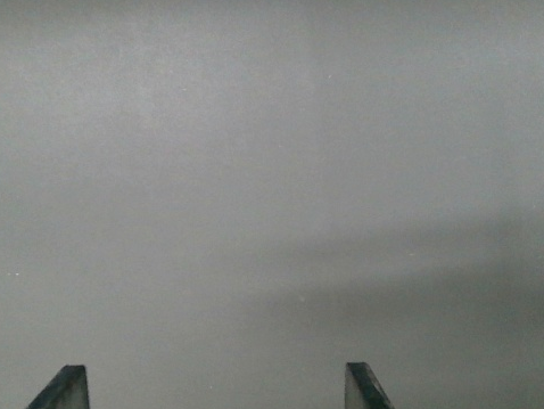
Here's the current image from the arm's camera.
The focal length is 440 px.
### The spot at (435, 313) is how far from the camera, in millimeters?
around 612 mm

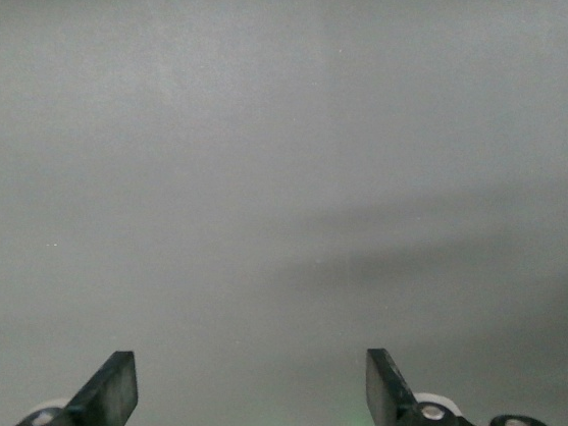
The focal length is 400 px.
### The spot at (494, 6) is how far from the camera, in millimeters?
around 517 mm

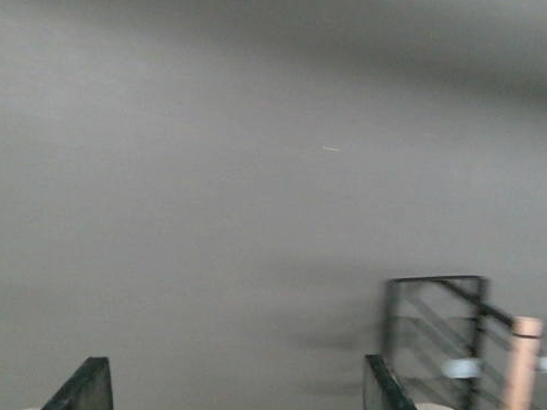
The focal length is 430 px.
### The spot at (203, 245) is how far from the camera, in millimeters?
around 533 mm

